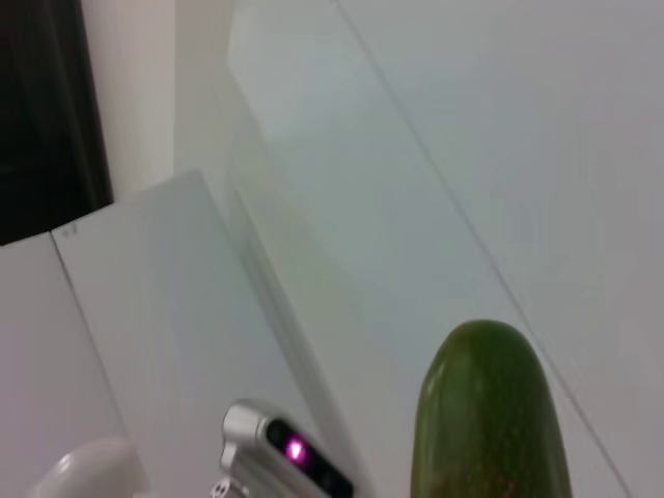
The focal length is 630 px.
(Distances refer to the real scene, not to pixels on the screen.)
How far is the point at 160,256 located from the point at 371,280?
65.0 centimetres

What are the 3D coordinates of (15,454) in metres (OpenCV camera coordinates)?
(-0.627, 0.394, 1.226)

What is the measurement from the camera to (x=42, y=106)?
2878 millimetres

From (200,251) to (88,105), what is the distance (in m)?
1.58

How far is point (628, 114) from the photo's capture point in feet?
1.32

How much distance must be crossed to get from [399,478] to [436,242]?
19.28 inches

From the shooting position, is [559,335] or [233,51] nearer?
[559,335]

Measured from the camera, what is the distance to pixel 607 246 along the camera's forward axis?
453 mm

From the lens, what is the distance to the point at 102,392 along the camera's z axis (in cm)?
126.3

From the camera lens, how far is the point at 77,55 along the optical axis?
7.628 feet

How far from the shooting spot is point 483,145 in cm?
53.0

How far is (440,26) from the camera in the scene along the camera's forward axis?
0.53 m

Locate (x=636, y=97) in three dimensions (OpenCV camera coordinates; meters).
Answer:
(0.185, -0.096, 0.395)

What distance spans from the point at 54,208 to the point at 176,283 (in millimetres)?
2346

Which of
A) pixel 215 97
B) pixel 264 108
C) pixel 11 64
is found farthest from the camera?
pixel 11 64

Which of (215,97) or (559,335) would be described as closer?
(559,335)

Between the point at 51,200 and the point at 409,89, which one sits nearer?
the point at 409,89

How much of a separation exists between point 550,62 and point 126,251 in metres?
1.07

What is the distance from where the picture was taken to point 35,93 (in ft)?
9.21

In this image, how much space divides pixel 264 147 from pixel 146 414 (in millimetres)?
606

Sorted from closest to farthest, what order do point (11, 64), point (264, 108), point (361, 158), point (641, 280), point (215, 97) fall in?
point (641, 280) → point (361, 158) → point (264, 108) → point (215, 97) → point (11, 64)

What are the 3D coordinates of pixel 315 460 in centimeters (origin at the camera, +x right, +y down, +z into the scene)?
(-1.4, 12.4, 37.3)

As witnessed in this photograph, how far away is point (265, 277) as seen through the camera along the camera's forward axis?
4.116 feet
